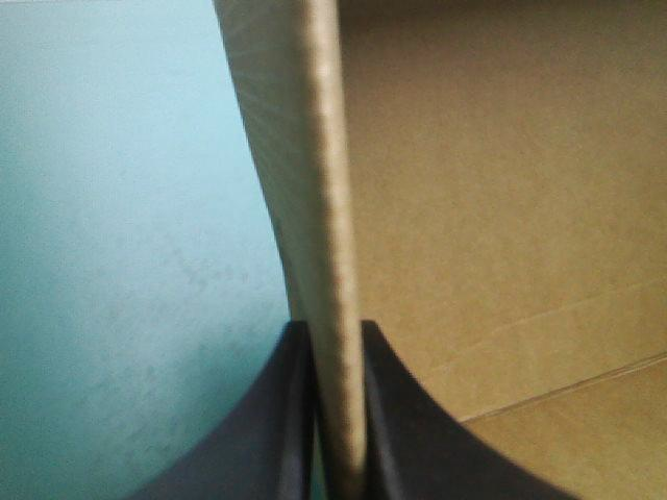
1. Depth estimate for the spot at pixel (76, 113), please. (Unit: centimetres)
roughly 38.4 centimetres
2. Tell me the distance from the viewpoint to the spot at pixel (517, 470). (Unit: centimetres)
roughly 6.4 centimetres
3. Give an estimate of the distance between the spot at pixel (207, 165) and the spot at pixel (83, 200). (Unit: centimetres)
roughly 9.0 centimetres
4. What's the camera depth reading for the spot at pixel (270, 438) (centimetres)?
roughly 7.2 centimetres
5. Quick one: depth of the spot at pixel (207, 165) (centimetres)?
roughly 39.5 centimetres
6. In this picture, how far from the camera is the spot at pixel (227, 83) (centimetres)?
roughly 44.0 centimetres
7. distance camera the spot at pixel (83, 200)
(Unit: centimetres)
roughly 35.3 centimetres
